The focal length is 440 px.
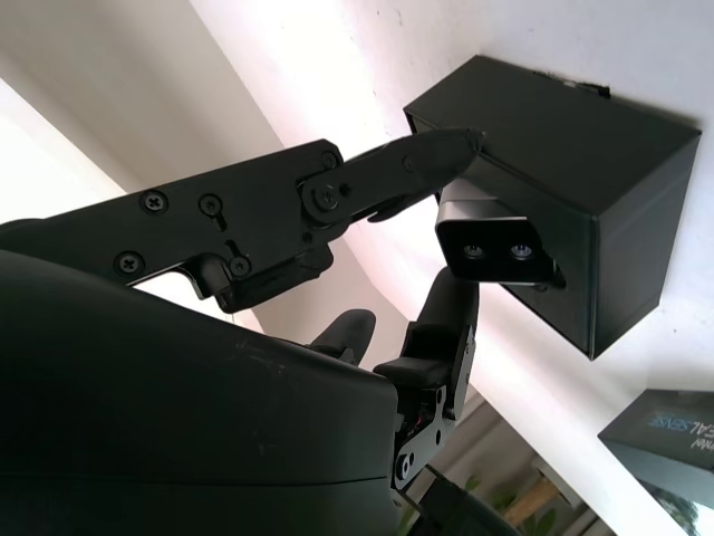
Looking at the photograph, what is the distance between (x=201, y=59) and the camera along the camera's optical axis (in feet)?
2.64

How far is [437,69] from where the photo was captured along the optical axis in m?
0.20

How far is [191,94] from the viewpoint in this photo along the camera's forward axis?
86.8 centimetres

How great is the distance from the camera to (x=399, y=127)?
0.912 ft

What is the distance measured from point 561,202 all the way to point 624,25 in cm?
4.8

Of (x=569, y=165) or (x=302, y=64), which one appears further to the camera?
(x=302, y=64)

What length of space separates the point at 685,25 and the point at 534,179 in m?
0.05

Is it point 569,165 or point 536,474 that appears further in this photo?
point 536,474

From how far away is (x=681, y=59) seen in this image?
106 millimetres

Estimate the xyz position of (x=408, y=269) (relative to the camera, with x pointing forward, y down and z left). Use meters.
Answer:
(0.559, 0.001, -0.054)

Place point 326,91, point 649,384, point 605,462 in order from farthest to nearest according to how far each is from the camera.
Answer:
point 605,462 → point 326,91 → point 649,384

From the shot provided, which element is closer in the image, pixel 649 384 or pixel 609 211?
pixel 609 211

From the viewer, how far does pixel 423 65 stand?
0.20 m

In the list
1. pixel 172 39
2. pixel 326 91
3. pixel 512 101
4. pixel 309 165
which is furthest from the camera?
pixel 172 39

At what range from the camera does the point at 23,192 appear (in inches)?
30.19

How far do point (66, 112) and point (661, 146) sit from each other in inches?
37.77

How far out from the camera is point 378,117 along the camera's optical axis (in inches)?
11.63

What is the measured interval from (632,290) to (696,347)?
0.205 ft

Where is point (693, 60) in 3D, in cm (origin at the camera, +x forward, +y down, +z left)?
(10.4, -5.0, -7.8)

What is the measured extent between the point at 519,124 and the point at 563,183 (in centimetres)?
3.0

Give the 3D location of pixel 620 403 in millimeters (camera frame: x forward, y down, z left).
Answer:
(285, 88, -166)

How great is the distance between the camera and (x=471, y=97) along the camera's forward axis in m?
0.15

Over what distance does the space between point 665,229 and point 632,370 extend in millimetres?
138
